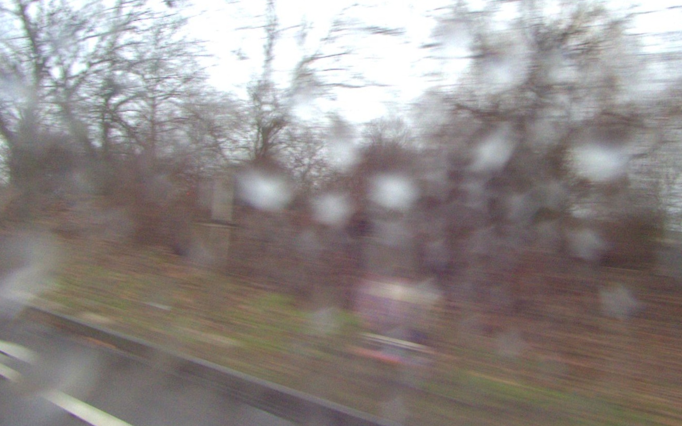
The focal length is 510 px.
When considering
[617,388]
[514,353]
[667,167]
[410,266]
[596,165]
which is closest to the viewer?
[617,388]

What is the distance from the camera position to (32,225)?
17.6m

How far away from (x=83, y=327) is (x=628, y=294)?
27.0 ft

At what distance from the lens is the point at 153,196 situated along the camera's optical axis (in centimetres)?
1517

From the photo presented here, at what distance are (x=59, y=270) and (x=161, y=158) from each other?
239 inches

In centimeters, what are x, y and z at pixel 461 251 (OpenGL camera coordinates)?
(238, -73, -994)

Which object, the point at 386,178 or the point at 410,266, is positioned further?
the point at 386,178

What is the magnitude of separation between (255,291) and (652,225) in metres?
7.52

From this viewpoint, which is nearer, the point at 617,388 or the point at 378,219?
the point at 617,388

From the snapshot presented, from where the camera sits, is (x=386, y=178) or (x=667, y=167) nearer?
(x=667, y=167)

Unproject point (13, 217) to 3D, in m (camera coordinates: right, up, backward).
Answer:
(-10.48, -0.21, -17.87)

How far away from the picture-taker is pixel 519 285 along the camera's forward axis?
8323 millimetres

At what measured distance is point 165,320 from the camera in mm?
7963

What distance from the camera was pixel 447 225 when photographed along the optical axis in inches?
421

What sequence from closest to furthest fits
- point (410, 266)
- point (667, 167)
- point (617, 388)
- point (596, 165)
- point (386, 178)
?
point (617, 388) → point (667, 167) → point (596, 165) → point (410, 266) → point (386, 178)

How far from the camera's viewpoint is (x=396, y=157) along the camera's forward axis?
1137cm

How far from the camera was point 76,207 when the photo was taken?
2066 cm

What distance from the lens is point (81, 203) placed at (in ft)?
68.9

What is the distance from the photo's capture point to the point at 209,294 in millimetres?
10059

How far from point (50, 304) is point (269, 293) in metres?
3.51

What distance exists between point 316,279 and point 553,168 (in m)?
5.22

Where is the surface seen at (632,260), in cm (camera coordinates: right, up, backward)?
(526, -80, -874)

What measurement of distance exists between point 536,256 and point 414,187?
15.7ft
